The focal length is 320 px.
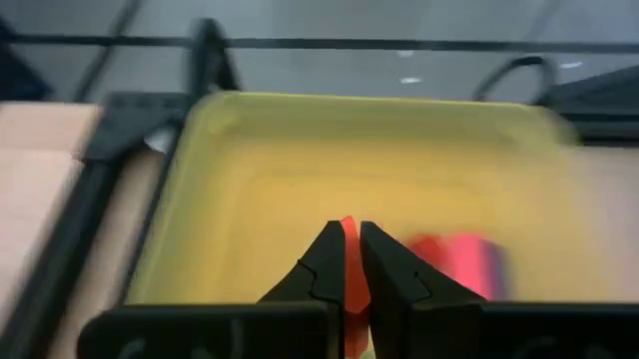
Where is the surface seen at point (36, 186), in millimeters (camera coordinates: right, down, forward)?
(-202, 3, 225)

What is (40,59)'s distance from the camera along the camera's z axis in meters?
1.556

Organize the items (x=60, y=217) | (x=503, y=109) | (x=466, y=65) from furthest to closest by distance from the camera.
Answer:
(x=466, y=65)
(x=60, y=217)
(x=503, y=109)

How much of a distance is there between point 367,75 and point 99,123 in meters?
1.319

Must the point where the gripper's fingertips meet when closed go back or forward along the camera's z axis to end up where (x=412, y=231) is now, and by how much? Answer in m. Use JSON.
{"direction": "forward", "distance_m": 0.094}

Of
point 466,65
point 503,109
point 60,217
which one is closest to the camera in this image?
point 503,109

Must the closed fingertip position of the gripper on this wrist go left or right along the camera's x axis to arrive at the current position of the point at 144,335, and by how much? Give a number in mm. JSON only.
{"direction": "left", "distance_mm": 30}

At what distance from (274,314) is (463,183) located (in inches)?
8.25

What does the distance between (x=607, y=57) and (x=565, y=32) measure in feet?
0.700

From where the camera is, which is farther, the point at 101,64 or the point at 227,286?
the point at 101,64

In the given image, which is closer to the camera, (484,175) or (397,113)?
(397,113)

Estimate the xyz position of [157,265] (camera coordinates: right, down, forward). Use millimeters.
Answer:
(-85, 43, 166)

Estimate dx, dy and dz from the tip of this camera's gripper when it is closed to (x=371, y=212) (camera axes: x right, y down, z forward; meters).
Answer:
(0.022, 0.001, 0.101)

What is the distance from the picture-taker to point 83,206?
20.1 cm

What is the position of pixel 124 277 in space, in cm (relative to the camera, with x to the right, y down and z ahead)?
(-11.3, 5.5, 18.4)

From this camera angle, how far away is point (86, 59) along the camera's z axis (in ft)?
5.065

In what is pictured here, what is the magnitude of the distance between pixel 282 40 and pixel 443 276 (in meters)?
1.658

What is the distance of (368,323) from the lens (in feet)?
0.279

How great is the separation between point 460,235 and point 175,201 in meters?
0.164

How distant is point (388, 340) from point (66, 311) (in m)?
0.202

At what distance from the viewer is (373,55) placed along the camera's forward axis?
148.1cm

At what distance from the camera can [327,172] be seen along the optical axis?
22.5cm

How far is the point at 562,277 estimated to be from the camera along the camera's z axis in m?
0.187

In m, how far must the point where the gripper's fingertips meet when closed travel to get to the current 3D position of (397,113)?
0.110

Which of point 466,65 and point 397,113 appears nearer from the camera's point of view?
point 397,113

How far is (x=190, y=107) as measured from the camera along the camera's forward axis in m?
0.213

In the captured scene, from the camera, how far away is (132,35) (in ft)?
5.314
